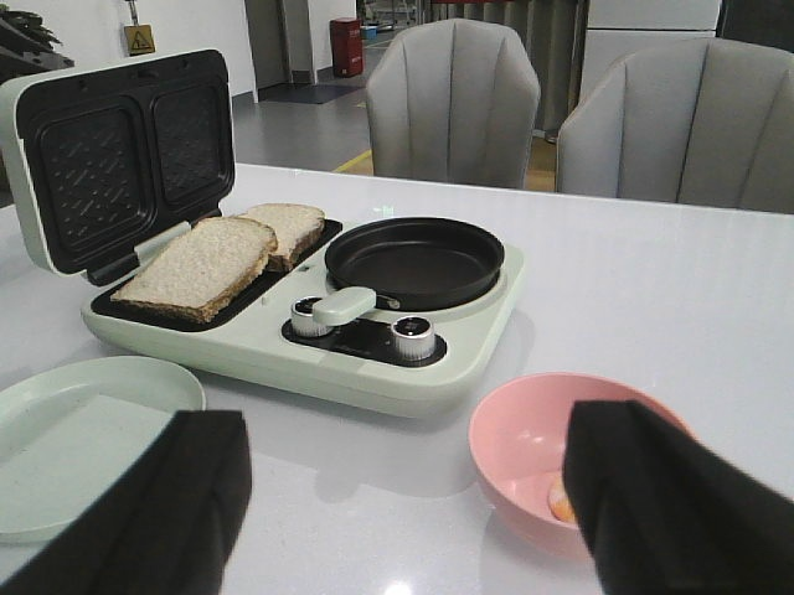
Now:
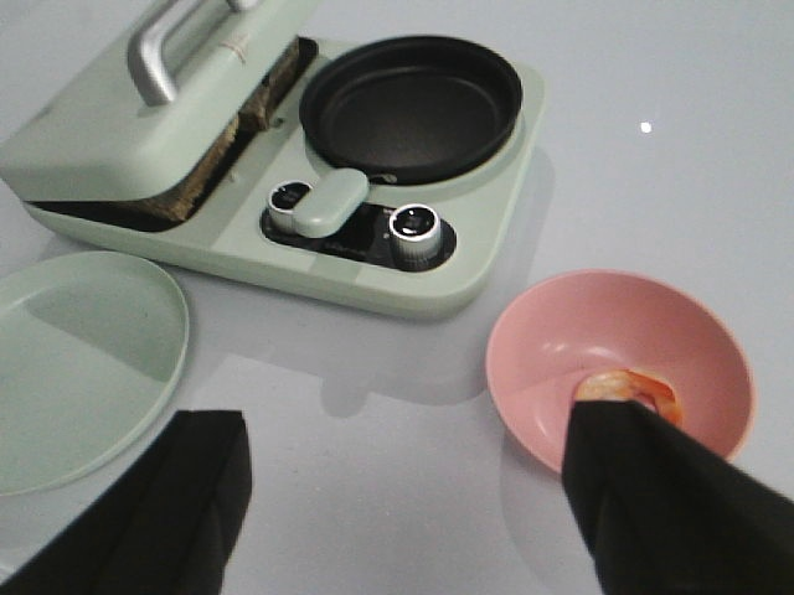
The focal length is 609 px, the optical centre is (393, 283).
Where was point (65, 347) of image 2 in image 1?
[84, 431]
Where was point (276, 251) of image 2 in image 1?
[292, 348]
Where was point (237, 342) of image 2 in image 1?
hidden
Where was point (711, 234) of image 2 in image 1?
[672, 378]
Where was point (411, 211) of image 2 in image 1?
[410, 319]
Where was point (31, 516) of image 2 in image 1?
[20, 566]
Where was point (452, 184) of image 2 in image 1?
[445, 312]
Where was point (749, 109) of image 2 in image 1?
[700, 295]
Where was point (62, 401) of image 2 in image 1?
[72, 472]
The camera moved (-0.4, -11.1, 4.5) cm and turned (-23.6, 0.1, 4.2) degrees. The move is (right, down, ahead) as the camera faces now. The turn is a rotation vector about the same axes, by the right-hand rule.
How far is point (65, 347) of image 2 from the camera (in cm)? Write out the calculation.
In image 1: (84, 431)
Lens distortion: small
Without the rotation = (84, 431) rotated by (23.6, -0.1, -4.2) degrees = (91, 199)
Parallax in y = 199 - 347 = -148 px
Pixels from centre = 199 - 283 = -84 px
Depth = (focal length * move down - pixels from centre * move ahead) / parallax = (609 * (-11.1) - (-84) * 4.5) / (-148) = (-6759.9 - (-378)) / (-148) = -6381.9 / (-148) = 43.1 cm
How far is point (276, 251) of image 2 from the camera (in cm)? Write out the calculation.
In image 1: (292, 348)
Lens distortion: small
Without the rotation = (292, 348) rotated by (23.6, -0.1, -4.2) degrees = (283, 99)
Parallax in y = 99 - 251 = -152 px
Pixels from centre = 99 - 283 = -184 px
Depth = (focal length * move down - pixels from centre * move ahead) / parallax = (609 * (-11.1) - (-184) * 4.5) / (-152) = (-6759.9 - (-828)) / (-152) = -5931.9 / (-152) = 39.0 cm
